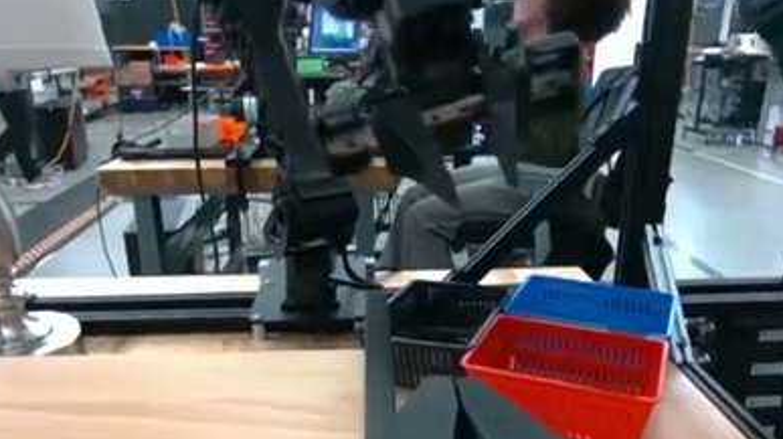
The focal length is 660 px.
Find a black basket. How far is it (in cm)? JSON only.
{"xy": [438, 310], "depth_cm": 72.2}
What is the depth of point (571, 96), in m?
0.431
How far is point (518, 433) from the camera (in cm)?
8.1
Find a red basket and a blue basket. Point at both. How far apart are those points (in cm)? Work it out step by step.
Red basket: pixel (559, 359), depth ≈ 61.8 cm
Blue basket: pixel (610, 308), depth ≈ 69.0 cm
Offset in the image plane ≈ 8.4 cm
Depth offset = 69.0 − 61.8 = 7.2 cm
Total distance = √(offset in the image plane² + depth offset²) = √(8.4² + 7.2²) = 11.1 cm
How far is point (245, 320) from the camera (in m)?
0.742
